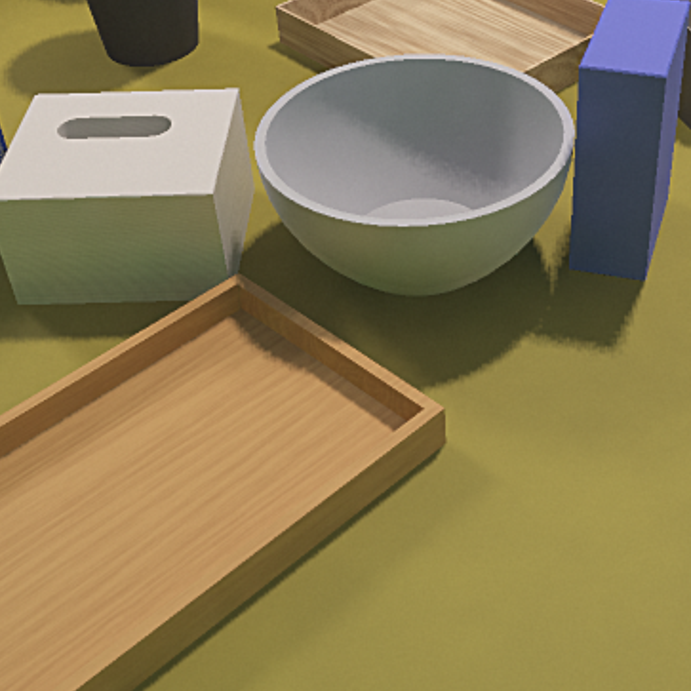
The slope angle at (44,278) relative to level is 90 degrees.
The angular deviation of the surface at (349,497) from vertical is 0 degrees.
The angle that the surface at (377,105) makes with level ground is 72 degrees.
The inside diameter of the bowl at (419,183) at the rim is 5.4 in.
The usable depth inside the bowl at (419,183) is 2.5 in.
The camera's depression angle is 42 degrees.
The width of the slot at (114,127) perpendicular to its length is 0.8 in.
